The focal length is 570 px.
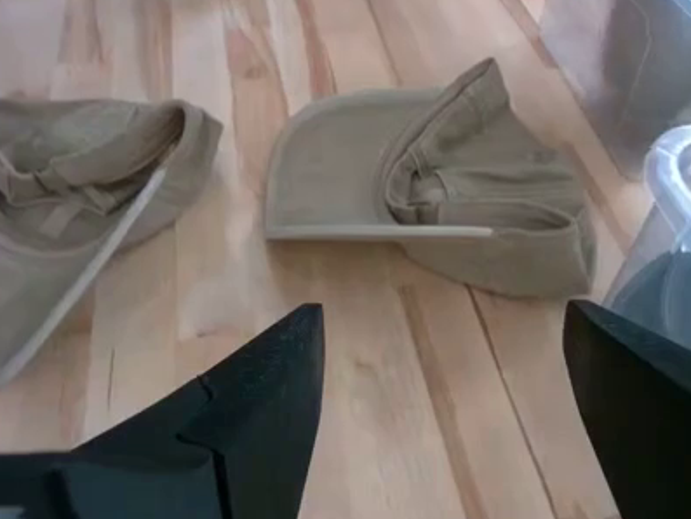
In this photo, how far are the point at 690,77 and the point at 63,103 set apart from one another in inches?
16.94

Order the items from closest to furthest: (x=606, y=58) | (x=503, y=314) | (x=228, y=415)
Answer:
(x=228, y=415), (x=503, y=314), (x=606, y=58)

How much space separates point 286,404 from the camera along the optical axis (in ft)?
0.268

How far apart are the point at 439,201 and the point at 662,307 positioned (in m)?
0.180

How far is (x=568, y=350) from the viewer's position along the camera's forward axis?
0.102 metres

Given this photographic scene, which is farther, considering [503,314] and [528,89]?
[528,89]

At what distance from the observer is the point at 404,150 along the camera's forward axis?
39.8 cm

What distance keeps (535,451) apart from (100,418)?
22.7cm

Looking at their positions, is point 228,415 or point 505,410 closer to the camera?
point 228,415

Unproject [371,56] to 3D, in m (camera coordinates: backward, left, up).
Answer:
(-0.500, -0.024, 0.181)

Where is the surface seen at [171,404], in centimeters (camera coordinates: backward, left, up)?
(-7.1, 2.1, -1.7)

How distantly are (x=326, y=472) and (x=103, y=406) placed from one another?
0.396 feet

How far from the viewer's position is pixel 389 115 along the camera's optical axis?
40.5 cm

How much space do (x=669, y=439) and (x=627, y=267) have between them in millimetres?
239

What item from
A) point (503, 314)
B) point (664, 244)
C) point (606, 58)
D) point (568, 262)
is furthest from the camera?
point (606, 58)

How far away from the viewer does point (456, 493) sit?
11.22 inches

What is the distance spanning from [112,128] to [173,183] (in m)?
0.084

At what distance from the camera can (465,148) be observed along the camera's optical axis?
16.76 inches

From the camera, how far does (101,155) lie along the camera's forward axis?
348 mm

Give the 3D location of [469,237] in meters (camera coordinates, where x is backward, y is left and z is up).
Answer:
(-0.306, -0.068, 0.012)

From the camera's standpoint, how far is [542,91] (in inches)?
18.92

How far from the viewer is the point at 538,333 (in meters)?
0.339

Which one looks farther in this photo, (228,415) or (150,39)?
(150,39)
